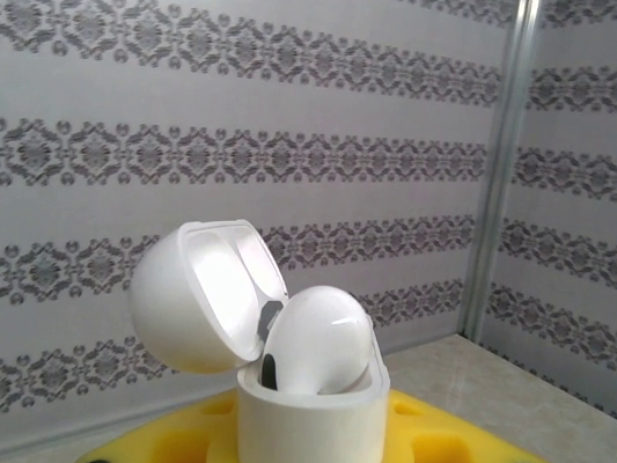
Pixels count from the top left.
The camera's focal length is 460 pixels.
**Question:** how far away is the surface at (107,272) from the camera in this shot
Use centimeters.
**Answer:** 55.1 centimeters

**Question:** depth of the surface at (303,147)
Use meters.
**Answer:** 0.656 meters

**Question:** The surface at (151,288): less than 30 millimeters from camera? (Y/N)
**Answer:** N

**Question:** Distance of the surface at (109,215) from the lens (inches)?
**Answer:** 21.2 inches

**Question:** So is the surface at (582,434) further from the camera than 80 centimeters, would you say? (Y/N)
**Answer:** N

